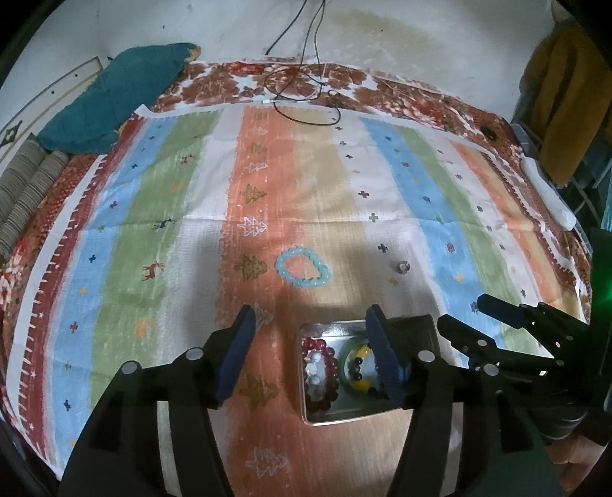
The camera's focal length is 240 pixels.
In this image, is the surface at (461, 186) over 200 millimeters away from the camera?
yes
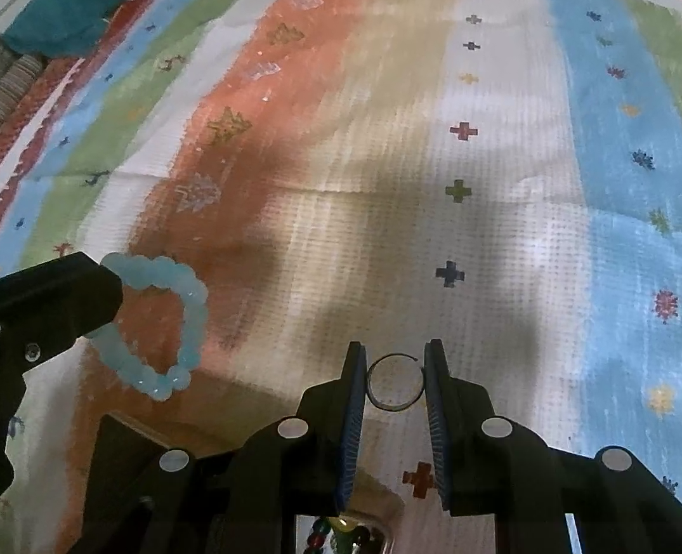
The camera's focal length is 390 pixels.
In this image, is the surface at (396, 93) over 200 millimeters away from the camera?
yes
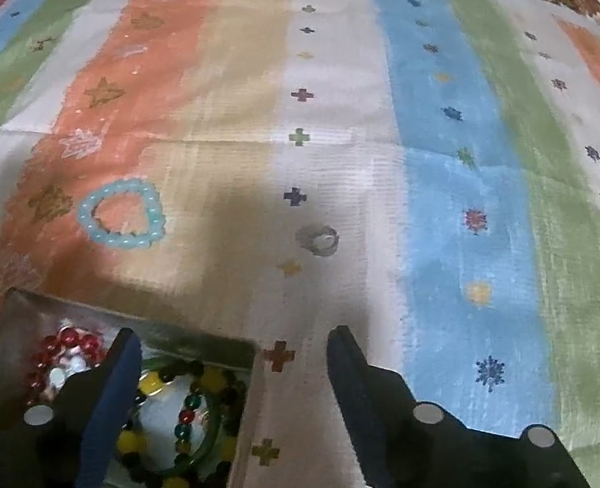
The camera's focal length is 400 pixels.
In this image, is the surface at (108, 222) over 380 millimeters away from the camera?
no
